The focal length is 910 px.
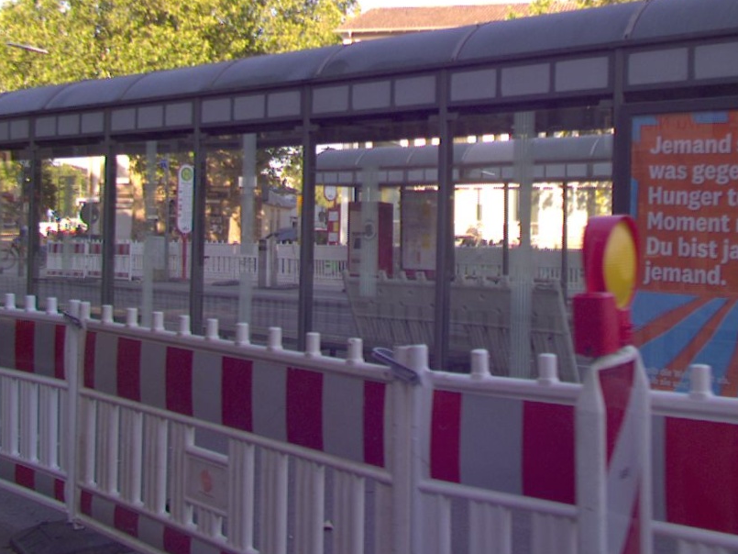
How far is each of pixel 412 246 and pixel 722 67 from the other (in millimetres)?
14274

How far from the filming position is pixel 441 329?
7.22 m

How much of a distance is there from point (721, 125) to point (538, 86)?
1.27m

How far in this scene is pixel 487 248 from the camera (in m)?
18.6

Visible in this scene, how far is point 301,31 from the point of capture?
6181 centimetres

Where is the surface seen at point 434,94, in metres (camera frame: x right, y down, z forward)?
(0.48, -1.29, 6.56)

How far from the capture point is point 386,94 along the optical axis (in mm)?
6844

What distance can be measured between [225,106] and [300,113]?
903 millimetres

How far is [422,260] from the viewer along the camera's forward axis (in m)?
19.2

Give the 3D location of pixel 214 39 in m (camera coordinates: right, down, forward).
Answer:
(-9.34, -13.98, 55.16)

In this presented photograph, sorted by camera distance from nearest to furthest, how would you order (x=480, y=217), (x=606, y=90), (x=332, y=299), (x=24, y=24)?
(x=606, y=90), (x=480, y=217), (x=332, y=299), (x=24, y=24)

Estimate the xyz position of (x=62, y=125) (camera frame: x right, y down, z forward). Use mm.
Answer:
(-3183, -1551, 9658)

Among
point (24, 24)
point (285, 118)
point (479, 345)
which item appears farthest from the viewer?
point (24, 24)

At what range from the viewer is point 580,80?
227 inches

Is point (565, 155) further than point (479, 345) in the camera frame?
Yes

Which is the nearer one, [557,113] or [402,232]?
[557,113]

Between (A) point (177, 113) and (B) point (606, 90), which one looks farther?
(A) point (177, 113)

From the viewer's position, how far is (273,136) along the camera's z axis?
32.8ft

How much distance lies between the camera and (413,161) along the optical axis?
17553 millimetres

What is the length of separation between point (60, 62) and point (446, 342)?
44114mm

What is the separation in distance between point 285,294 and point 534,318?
50.9ft

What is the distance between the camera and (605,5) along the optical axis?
6.17m

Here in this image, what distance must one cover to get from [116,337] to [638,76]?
5977 millimetres
